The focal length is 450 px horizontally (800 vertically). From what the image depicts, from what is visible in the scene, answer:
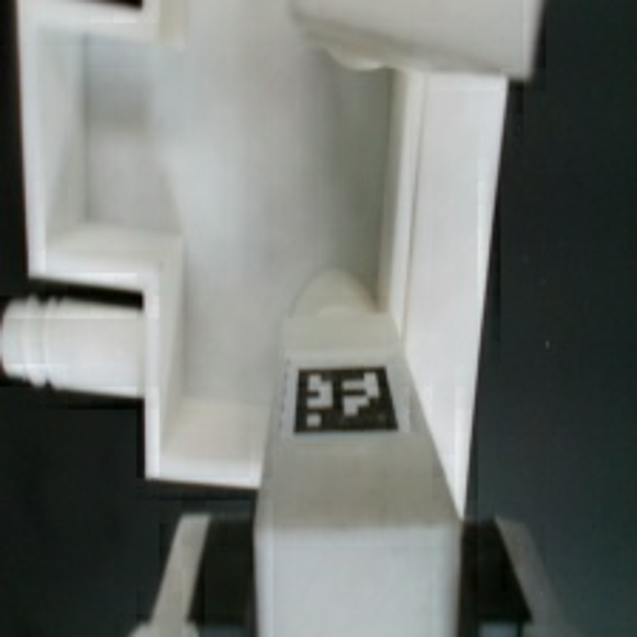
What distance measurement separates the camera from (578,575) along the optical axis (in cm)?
16.9

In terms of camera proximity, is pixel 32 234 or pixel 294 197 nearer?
pixel 32 234

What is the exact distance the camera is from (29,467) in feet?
0.524

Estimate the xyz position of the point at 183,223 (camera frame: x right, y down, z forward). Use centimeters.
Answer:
(-4.5, -1.6, 14.5)

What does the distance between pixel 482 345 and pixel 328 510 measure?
10.7 centimetres

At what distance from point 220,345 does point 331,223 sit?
0.145 feet

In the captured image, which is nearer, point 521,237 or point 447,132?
point 447,132

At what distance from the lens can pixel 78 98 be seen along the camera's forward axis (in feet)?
0.446

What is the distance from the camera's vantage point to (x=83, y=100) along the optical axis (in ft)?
0.455

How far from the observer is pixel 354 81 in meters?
0.139

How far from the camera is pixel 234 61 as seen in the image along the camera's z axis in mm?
138

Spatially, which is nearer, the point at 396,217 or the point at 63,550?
the point at 396,217

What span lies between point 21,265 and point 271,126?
8.7cm

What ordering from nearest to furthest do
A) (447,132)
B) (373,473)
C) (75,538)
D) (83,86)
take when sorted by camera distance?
(373,473) → (447,132) → (83,86) → (75,538)

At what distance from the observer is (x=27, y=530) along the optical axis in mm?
163

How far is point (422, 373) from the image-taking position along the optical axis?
0.128 meters

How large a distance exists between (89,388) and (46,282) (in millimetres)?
30

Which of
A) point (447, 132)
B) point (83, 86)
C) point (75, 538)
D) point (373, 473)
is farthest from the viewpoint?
point (75, 538)

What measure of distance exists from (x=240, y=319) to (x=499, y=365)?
0.293ft

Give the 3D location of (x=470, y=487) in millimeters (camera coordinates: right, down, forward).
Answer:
(53, 35, 162)

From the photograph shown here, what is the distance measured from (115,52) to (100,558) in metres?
0.101

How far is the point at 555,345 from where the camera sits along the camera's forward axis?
15.5 centimetres

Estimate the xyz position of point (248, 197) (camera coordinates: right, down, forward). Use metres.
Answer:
(-0.024, -0.021, 0.144)
